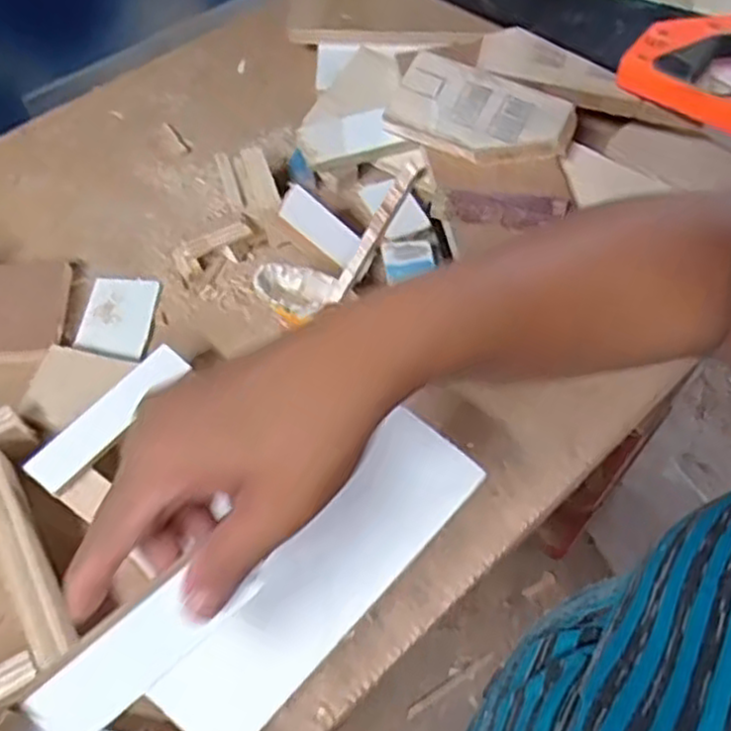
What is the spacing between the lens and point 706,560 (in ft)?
0.912

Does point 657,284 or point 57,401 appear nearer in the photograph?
point 657,284

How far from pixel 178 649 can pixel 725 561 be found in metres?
0.207

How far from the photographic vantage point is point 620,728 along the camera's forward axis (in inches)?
10.11

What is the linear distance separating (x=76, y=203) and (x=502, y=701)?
0.481 m

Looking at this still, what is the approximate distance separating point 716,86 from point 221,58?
436 millimetres

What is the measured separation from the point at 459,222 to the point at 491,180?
0.056 metres

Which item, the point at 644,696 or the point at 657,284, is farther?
the point at 657,284

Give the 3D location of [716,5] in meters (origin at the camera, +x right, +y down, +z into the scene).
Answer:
(0.366, -0.375, 0.753)

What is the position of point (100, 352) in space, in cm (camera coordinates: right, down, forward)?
(-18.3, -0.9, 53.5)

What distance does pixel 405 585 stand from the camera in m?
0.459

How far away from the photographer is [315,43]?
0.681 m

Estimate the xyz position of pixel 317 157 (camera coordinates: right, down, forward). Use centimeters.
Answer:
(-3.6, -16.4, 59.8)

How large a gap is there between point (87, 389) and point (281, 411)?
11.48 inches

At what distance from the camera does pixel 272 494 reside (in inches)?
9.95

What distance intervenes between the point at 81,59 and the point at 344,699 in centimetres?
88.4

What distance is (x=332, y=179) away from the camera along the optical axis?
610 millimetres

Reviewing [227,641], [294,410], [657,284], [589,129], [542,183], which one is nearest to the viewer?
[294,410]

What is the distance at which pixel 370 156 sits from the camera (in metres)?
0.615

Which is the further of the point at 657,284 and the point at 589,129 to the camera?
the point at 589,129

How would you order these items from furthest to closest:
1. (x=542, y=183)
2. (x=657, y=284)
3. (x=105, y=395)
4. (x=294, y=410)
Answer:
(x=542, y=183)
(x=105, y=395)
(x=657, y=284)
(x=294, y=410)

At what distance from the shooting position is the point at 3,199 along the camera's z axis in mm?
604

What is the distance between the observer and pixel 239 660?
0.369 meters
